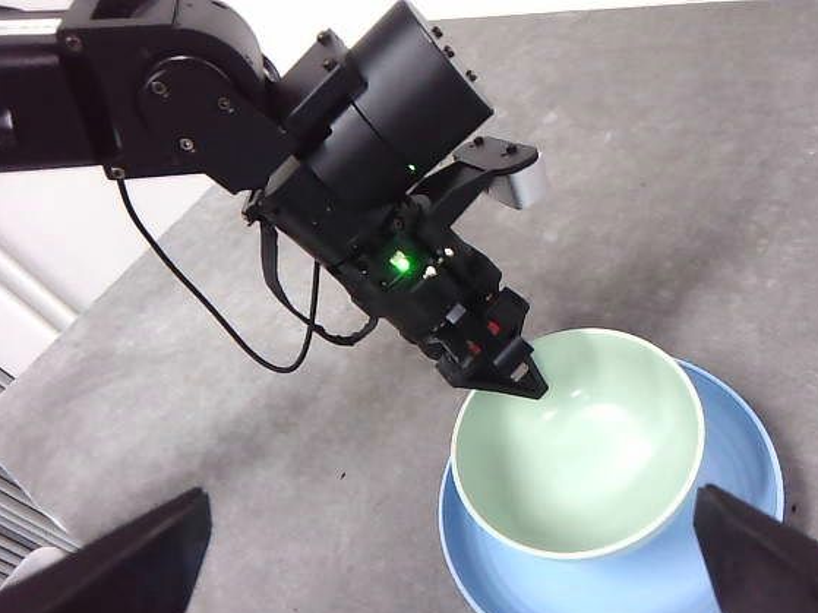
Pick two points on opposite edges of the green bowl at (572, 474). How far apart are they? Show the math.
Physical span ≈ 13.6 cm
Edge pixels: (484, 526), (680, 367)
Span in pixels = √((680 − 484)² + (526 − 367)²) = 252 px
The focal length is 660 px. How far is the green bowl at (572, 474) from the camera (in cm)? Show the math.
Depth = focal length × physical span / span in pixels = 660 × 13.6 / 252 = 35.6 cm
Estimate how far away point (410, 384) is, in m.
0.523
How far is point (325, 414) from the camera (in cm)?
53.7
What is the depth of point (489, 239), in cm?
59.9
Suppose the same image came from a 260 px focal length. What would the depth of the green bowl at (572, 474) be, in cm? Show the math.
Depth = focal length × physical span / span in pixels = 260 × 13.6 / 252 = 14.0 cm
